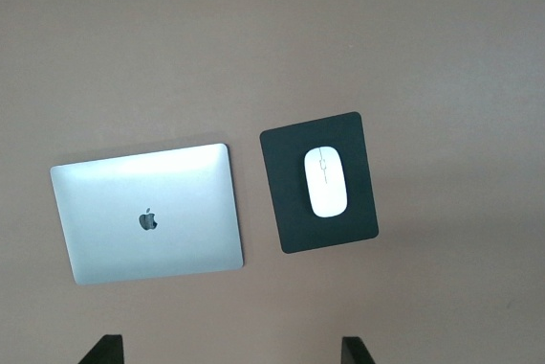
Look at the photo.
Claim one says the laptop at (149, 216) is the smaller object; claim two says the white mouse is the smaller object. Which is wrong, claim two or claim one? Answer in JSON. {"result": "claim one"}
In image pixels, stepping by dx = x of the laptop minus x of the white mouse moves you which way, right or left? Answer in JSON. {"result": "left"}
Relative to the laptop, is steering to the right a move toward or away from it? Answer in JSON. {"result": "away from"}
